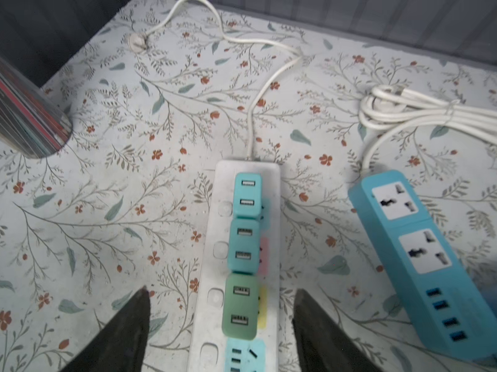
In this photo, the way the blue plastic power strip near (418, 251) must go, left or right, to reach the long white plastic power strip near (208, 321) is left.
As seen in the photo, from the green square USB charger plug the gripper is off to the left.
Vertical direction of the long white plastic power strip near (208, 321) from the blue plastic power strip near (418, 251) in the frame: down
the on-screen vertical direction for getting the blue plastic power strip near (418, 251) to the green square USB charger plug is down
